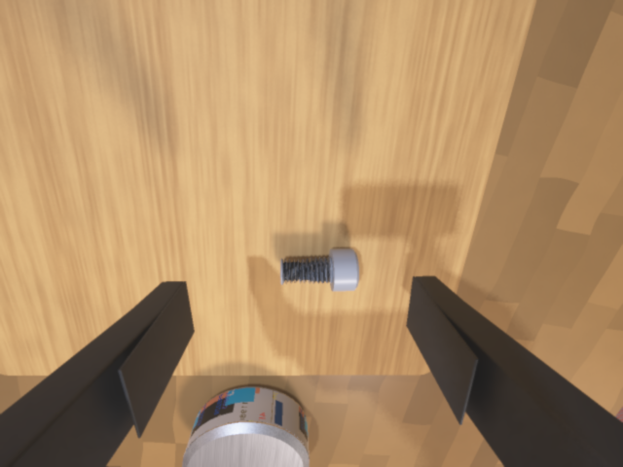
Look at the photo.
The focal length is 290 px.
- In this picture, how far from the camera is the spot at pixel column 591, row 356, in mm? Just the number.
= 226
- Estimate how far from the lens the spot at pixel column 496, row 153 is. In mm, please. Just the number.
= 166
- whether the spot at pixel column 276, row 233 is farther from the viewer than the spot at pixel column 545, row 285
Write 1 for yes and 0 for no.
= 0
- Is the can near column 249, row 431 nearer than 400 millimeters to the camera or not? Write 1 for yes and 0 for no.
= 1
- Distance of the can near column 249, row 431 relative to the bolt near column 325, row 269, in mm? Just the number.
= 115
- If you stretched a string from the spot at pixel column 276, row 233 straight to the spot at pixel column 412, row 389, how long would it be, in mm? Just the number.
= 165
